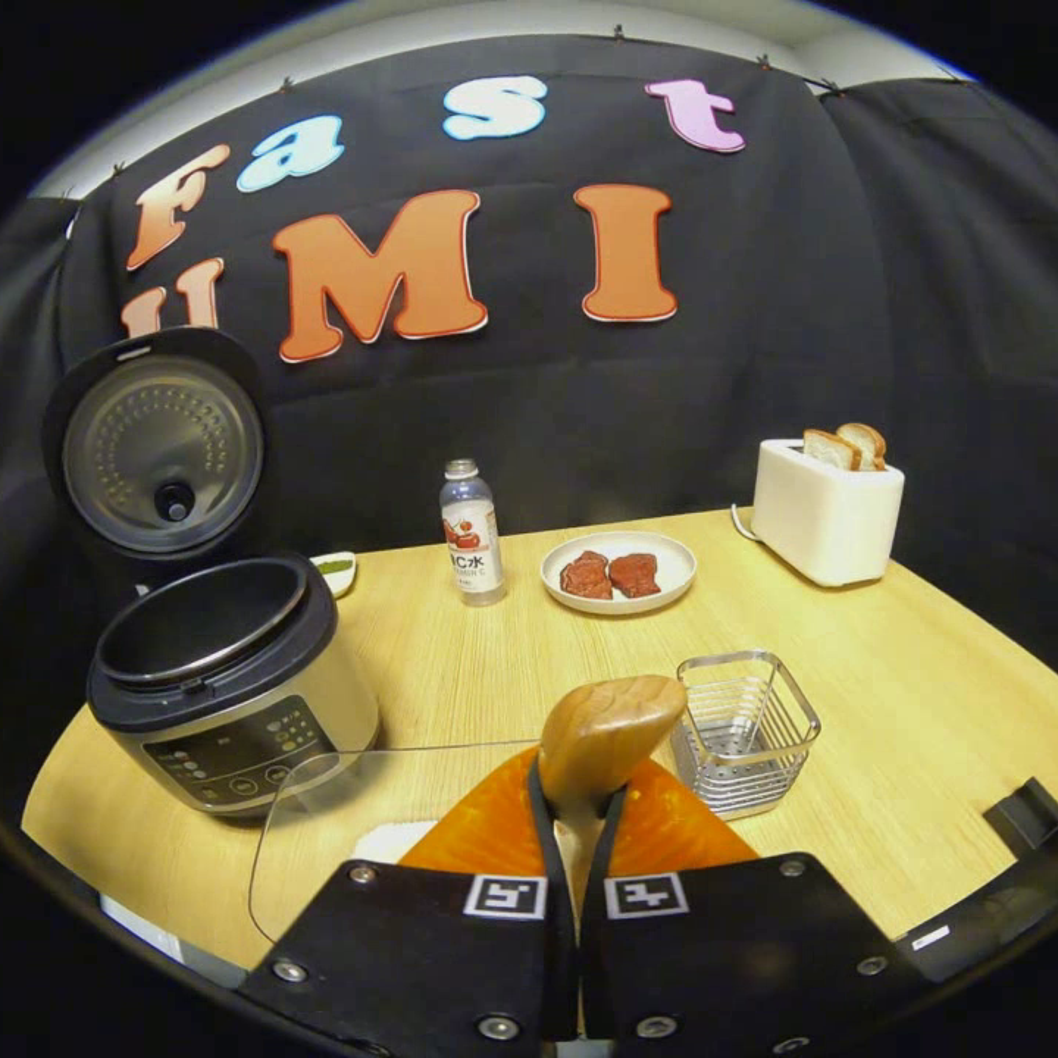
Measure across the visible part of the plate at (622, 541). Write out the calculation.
True span ≈ 20.9 cm
Opposite edges: (541, 573), (694, 573)
Span in the image = 694 - 541 = 153 px
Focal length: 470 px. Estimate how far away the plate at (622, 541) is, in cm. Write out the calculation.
Depth = focal length × true span / span in the image = 470 × 20.9 / 153 = 64.2 cm
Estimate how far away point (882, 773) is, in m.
0.256
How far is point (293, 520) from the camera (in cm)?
78.8
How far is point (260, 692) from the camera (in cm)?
22.8
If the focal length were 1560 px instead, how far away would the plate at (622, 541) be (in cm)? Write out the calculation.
Depth = focal length × true span / span in the image = 1560 × 20.9 / 153 = 213.1 cm
